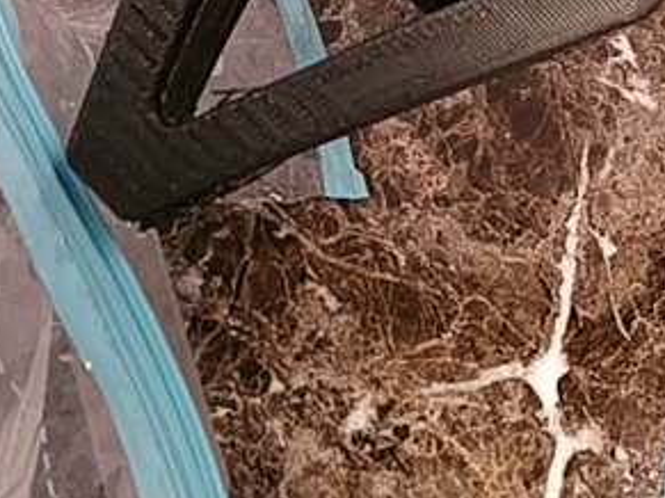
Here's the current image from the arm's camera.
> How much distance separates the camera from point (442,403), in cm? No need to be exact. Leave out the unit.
26
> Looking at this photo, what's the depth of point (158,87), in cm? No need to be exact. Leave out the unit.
11
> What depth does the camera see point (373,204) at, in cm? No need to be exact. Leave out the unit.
30
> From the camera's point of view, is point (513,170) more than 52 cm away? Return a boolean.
false
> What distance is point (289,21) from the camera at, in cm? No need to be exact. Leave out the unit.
34
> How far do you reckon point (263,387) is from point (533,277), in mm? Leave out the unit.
105
